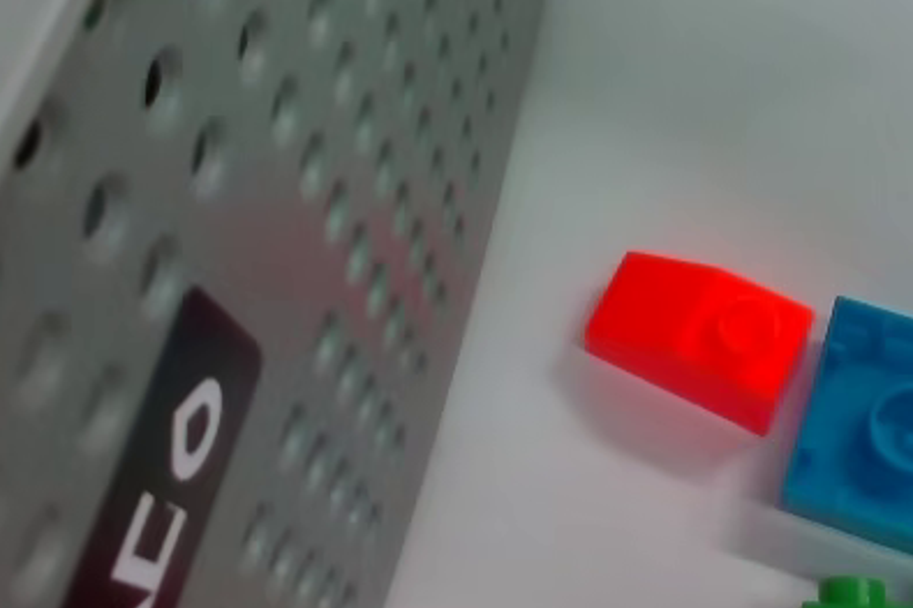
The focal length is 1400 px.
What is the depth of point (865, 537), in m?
0.208
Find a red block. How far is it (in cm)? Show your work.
Position in the image: (708, 336)
Endpoints: (608, 287), (790, 374)
Size in the image = √((790 - 608)² + (374 - 287)²) = 202 px
Actual size ≈ 3.2 cm
Distance = focal length · actual size / size in the image = 1400 · 3.2 / 202 = 22.2 cm
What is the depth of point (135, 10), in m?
0.093
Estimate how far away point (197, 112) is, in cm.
10.6
